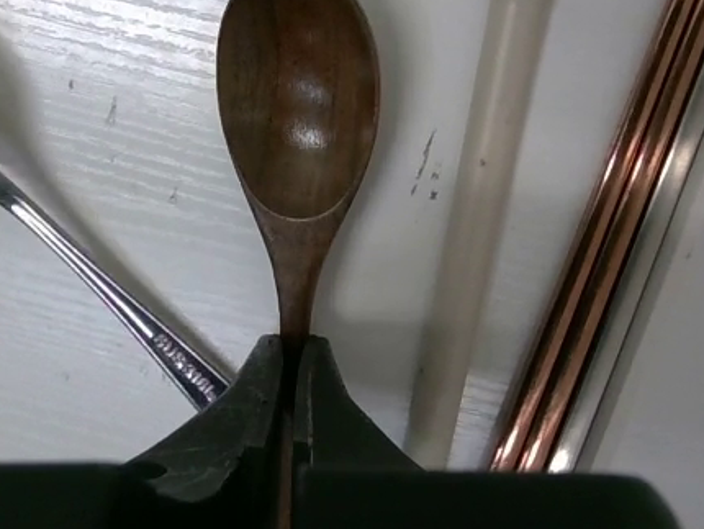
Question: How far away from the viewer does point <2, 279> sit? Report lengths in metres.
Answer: roughly 0.16 m

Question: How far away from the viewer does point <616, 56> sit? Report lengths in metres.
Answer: roughly 0.13 m

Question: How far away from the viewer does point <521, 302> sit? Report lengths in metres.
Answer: roughly 0.14 m

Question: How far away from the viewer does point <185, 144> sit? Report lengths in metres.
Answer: roughly 0.14 m

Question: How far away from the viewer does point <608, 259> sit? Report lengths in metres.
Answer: roughly 0.14 m

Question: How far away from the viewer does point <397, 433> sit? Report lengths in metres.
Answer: roughly 0.16 m

